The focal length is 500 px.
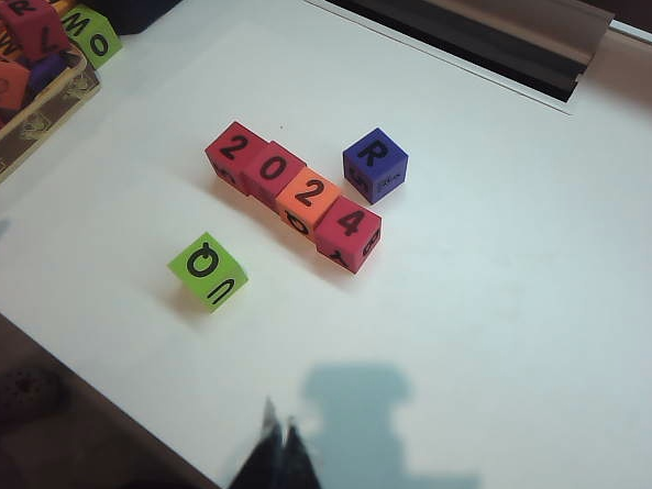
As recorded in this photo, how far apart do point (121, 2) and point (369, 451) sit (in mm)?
612

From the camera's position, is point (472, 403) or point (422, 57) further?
point (422, 57)

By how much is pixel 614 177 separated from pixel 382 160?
0.871 feet

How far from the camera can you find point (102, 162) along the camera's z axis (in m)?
0.612

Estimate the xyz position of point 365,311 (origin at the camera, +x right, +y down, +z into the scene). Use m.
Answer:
(0.041, 0.069, 0.515)

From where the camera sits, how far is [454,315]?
0.507m

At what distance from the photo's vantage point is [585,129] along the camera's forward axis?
0.590 meters

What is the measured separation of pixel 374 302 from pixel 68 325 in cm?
32.0

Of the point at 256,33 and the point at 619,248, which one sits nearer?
the point at 619,248

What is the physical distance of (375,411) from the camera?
1.557ft

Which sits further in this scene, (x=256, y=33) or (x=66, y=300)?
(x=256, y=33)

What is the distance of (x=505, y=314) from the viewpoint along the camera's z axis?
0.505 metres

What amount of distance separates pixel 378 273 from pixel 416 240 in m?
0.057

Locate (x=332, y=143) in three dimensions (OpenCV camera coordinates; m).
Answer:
(0.008, -0.122, 0.603)

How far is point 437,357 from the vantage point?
492 mm

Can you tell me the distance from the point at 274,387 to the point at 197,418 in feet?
0.256

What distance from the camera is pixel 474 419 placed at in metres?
0.467

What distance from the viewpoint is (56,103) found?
0.618 m

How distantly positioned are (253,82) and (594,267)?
458 mm

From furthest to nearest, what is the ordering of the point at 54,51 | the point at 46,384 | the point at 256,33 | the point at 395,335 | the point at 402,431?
the point at 46,384
the point at 256,33
the point at 54,51
the point at 395,335
the point at 402,431

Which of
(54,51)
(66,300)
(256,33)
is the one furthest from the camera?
(256,33)

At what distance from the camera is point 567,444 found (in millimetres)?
453

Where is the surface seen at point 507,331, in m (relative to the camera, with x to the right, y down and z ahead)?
(0.181, 0.086, 0.498)
